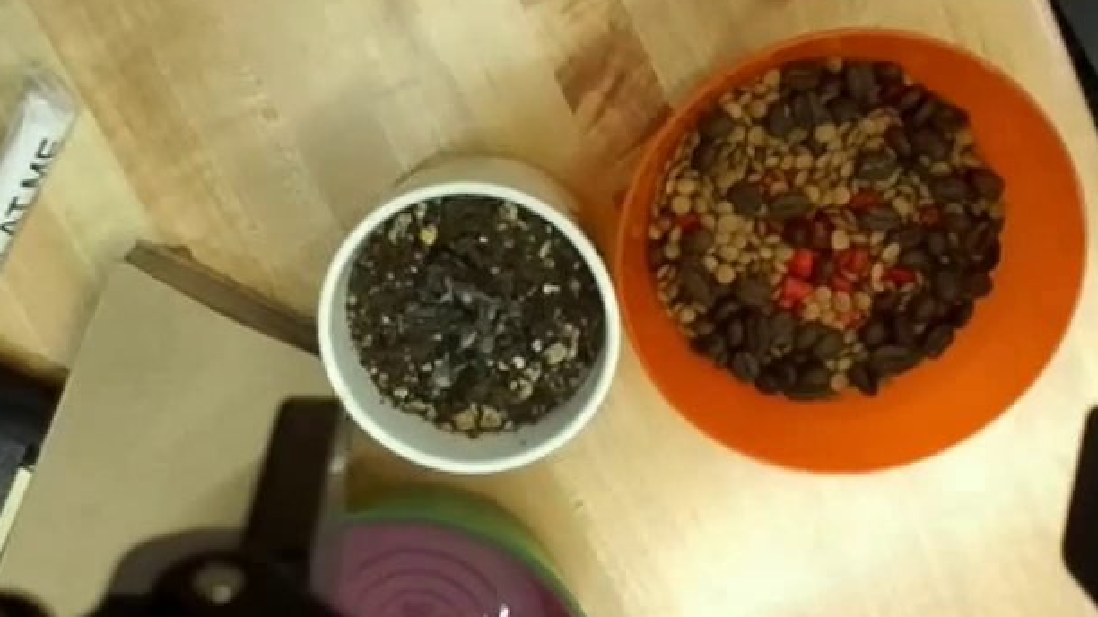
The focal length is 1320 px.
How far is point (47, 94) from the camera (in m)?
0.390
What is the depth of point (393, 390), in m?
0.378
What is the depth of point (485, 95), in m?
0.386
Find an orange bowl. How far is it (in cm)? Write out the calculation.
Location: (854, 433)
Endpoints: (808, 37), (894, 466)
Span in pixels = √((894 − 808)² + (466 − 37)²) = 438 px
True span ≈ 12.3 cm
Distance = focal length × true span ÷ span in pixels = 1320 × 12.3 ÷ 438 = 37.1 cm
